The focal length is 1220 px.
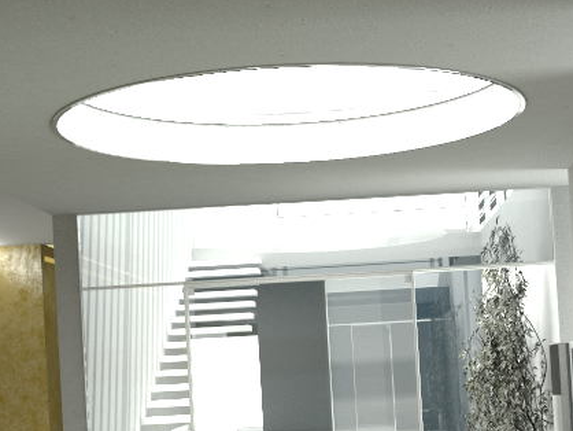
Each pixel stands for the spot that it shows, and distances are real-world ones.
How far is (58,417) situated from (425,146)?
11045 millimetres

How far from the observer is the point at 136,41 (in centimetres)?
484

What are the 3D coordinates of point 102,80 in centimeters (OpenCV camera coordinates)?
(-80, -58, 542)

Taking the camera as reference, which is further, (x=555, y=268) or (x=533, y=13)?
(x=555, y=268)

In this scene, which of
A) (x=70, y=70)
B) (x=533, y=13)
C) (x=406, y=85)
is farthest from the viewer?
(x=406, y=85)

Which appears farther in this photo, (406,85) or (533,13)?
(406,85)

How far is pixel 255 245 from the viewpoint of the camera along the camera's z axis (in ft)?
31.3

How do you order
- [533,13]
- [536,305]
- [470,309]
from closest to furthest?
[533,13], [536,305], [470,309]

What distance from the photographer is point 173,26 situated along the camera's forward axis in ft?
15.3

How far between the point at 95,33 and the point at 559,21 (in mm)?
1792

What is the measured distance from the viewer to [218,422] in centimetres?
935

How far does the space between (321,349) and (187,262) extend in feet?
4.10

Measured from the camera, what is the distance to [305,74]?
21.8ft

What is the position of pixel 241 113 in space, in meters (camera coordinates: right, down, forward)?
(-0.27, -0.62, 7.55)

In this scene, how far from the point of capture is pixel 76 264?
962 centimetres

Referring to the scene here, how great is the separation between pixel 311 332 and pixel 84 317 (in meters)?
1.79

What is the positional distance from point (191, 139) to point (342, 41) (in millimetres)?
2716

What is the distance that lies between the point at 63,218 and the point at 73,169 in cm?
210

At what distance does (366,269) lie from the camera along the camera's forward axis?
9454mm

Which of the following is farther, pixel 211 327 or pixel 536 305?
pixel 536 305

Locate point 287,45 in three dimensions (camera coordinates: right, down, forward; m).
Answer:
(0.01, -0.68, 4.99)

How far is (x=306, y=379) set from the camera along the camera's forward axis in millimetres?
9343

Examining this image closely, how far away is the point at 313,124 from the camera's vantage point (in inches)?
304
